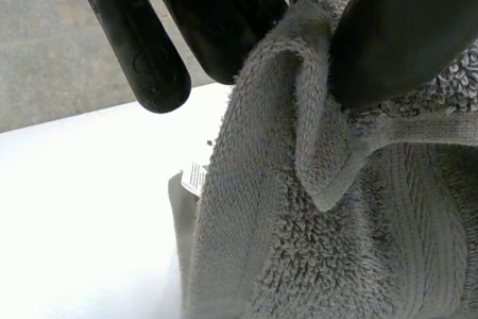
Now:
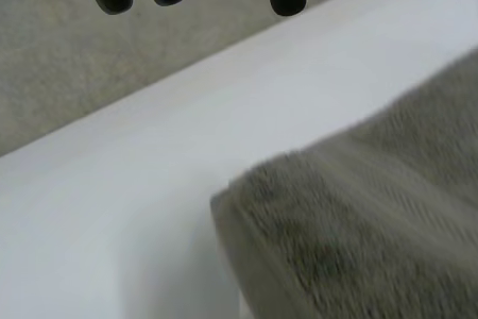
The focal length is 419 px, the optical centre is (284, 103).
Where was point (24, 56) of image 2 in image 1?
[35, 49]
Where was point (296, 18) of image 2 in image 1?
hidden
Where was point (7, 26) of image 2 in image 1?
[28, 18]
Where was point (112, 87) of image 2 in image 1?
[107, 94]
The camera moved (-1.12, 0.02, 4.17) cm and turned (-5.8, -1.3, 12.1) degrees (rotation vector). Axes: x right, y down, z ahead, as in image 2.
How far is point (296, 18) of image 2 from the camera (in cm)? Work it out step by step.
Same point in image 1: hidden, so can't triangulate
Estimated depth ≈ 68.8 cm
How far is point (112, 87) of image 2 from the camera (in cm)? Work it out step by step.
Same point in image 1: (107, 94)
Lens distortion: small
With the camera's turn undone = (107, 94) rotated by (5.8, 1.3, -12.1) degrees = (115, 88)
Parallax in x = 115 - 112 = 3 px, too small to triangulate
Estimated depth ≈ 60.3 cm
